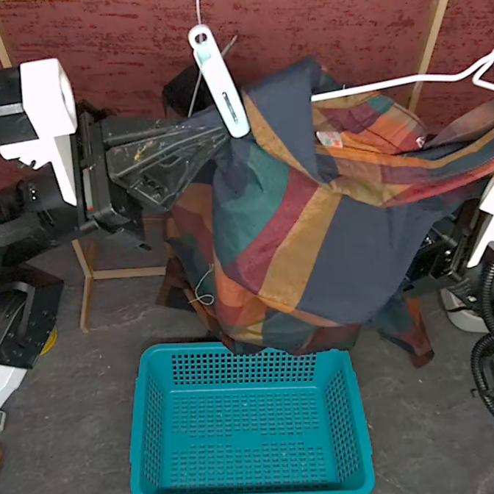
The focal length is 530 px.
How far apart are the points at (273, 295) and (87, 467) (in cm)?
60.2
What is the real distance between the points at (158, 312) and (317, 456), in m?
0.413
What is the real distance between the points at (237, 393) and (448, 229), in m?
0.569
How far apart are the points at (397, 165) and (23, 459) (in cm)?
77.4
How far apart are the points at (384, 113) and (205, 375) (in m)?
0.638
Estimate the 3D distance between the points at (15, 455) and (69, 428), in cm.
9.3
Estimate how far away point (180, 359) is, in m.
0.914
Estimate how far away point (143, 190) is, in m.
0.353
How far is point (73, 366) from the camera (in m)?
0.997
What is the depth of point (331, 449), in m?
0.890
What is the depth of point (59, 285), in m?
0.419
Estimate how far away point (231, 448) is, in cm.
89.6
